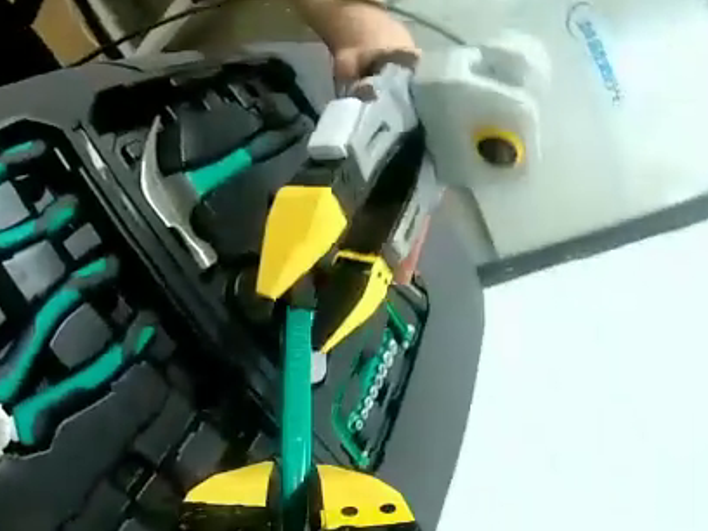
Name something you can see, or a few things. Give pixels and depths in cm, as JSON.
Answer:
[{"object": "hammer", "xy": [203, 172], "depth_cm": 23.6}]

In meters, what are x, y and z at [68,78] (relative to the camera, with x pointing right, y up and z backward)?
(-0.171, 0.126, -0.157)

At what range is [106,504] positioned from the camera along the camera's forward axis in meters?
0.116

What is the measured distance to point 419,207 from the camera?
21.0 cm

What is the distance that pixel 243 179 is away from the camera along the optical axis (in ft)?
0.859

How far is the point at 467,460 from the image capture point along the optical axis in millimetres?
519

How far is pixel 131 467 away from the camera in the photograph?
13.6cm

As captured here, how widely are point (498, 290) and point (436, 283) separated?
407 millimetres

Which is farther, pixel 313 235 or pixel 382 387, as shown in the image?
pixel 382 387

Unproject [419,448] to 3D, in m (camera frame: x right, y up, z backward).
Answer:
(0.086, -0.219, -0.404)

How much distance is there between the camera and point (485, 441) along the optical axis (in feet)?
1.759

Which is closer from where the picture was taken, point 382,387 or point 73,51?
point 382,387

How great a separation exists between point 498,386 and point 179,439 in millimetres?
612

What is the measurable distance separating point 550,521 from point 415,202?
1.485 ft

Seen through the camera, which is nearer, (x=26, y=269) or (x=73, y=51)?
(x=26, y=269)

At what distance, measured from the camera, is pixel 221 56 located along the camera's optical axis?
0.287 meters

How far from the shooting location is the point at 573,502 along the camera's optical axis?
35.0cm

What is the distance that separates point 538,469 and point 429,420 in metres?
0.201
